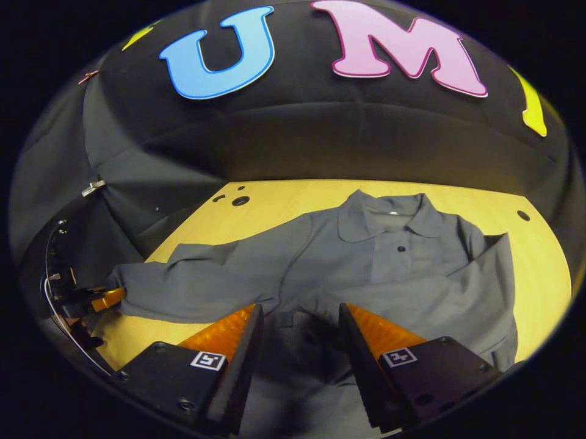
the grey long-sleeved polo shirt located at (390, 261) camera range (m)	0.291
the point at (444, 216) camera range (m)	0.340
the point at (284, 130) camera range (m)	0.443
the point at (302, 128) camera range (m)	0.428
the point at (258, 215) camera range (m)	0.481
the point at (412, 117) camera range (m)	0.325
